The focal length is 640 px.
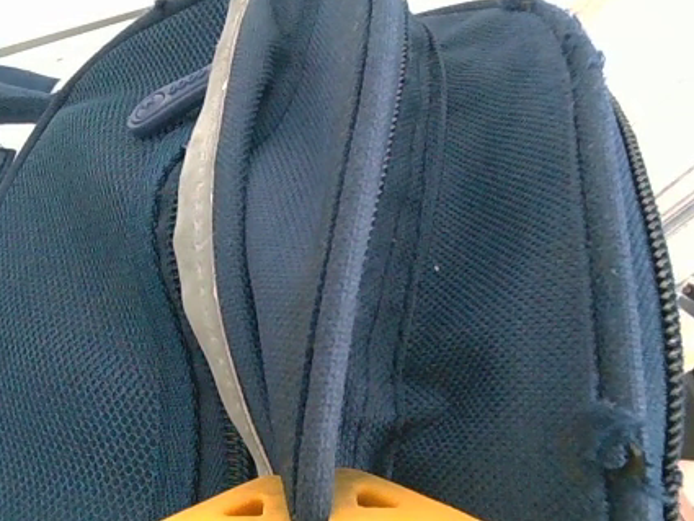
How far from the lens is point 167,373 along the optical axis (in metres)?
0.113

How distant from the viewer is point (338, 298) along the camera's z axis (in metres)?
0.080

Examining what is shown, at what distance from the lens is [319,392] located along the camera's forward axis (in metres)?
0.077

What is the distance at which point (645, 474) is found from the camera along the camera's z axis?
0.089m

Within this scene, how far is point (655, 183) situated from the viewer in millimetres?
703

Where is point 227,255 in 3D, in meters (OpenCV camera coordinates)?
(-0.019, -0.001, 0.100)

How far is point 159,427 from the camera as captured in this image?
0.110 meters

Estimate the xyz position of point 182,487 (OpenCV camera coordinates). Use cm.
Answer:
(-2.8, 3.9, 10.7)

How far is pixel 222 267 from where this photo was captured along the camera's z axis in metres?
0.100

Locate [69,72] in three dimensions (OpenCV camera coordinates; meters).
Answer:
(-0.213, -0.144, 0.475)

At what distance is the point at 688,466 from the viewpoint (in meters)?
0.544

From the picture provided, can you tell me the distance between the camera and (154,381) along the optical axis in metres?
0.113
